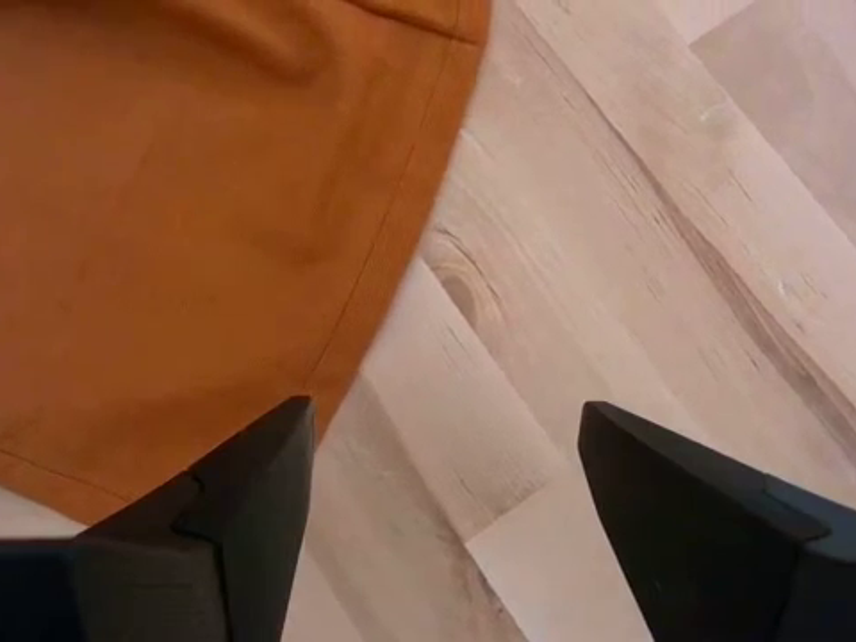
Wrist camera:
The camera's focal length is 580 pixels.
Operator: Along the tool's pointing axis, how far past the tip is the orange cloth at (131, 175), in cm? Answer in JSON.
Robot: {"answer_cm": 12.9}
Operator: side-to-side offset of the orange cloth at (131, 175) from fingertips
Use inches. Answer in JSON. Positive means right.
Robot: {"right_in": -4.3}
